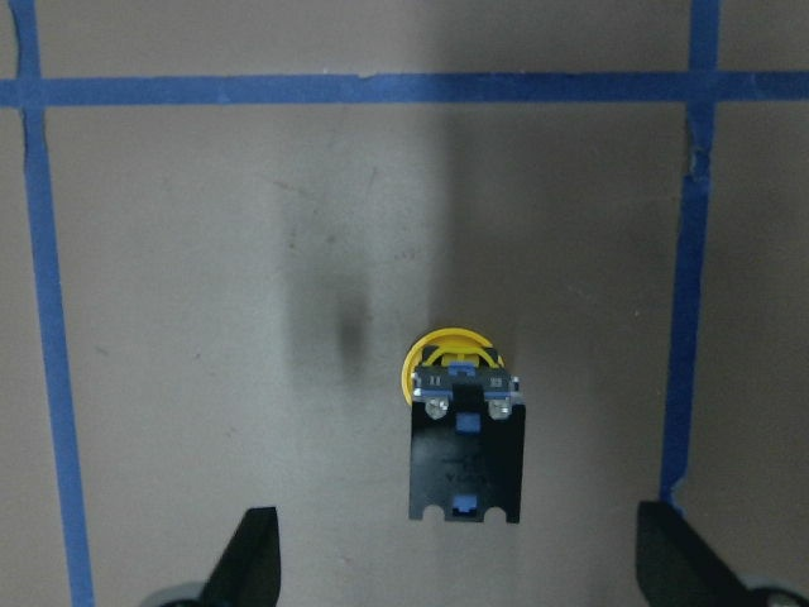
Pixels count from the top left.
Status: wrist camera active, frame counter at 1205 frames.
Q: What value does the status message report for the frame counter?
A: The frame counter is reported at 1205 frames.
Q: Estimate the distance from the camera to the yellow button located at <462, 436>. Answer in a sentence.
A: Looking through the camera, the yellow button located at <462, 436> is about 151 millimetres away.
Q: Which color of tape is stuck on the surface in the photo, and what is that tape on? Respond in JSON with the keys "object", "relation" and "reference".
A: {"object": "blue tape", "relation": "on", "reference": "flat grey-brown surface"}
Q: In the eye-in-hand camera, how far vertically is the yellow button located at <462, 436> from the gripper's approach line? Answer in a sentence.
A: To bring the jaws onto the yellow button located at <462, 436> vertically in the wrist view, the gripper should travel 25 millimetres up.
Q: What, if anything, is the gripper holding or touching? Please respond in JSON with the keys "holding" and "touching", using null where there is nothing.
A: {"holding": null, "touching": null}
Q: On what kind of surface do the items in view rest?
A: A flat, plain grey-brown surface.
